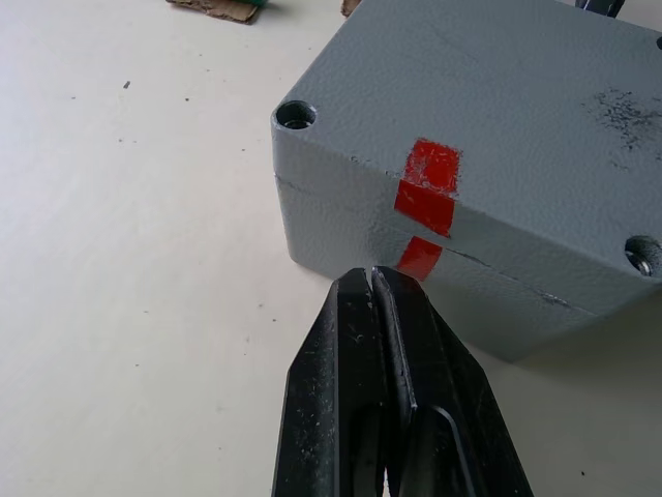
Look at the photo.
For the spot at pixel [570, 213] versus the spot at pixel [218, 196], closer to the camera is the spot at pixel [570, 213].
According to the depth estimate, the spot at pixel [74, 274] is 127 mm from the camera.
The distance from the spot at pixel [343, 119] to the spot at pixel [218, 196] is 73 mm.
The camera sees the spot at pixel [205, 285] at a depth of 128 mm.
